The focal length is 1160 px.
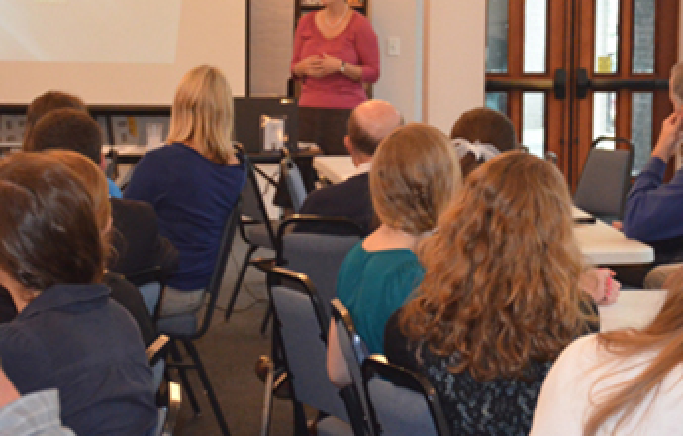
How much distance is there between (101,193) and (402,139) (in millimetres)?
711

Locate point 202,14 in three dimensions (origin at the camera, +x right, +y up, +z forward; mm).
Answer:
(-972, 1427, 8211)

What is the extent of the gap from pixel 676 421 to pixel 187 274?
2.71m

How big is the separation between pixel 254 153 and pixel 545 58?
3.45 m

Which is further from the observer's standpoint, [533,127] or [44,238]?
[533,127]

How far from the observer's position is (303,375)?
9.59 ft

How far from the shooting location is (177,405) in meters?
2.08

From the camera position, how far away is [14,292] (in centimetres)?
216

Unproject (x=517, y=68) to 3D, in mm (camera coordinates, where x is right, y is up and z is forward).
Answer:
(1336, 1134, 8730)

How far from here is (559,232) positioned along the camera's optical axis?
2162 mm

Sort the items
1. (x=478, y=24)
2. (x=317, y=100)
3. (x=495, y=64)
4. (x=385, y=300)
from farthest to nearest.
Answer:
1. (x=495, y=64)
2. (x=317, y=100)
3. (x=478, y=24)
4. (x=385, y=300)

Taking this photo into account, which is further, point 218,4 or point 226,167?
point 218,4

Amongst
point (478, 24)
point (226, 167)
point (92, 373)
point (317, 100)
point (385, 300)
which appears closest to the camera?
point (92, 373)

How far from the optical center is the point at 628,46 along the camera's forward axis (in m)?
8.71

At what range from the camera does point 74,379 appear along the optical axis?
1.98 metres

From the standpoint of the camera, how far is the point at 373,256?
2720 millimetres

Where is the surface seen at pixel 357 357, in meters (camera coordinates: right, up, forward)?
(0.03, -0.29, 2.43)

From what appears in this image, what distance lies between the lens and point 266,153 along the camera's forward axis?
6.02m

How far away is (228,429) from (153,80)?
4.55 meters

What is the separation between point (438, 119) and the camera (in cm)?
626

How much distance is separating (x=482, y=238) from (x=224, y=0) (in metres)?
6.34

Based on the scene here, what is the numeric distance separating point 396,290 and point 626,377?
1018 mm
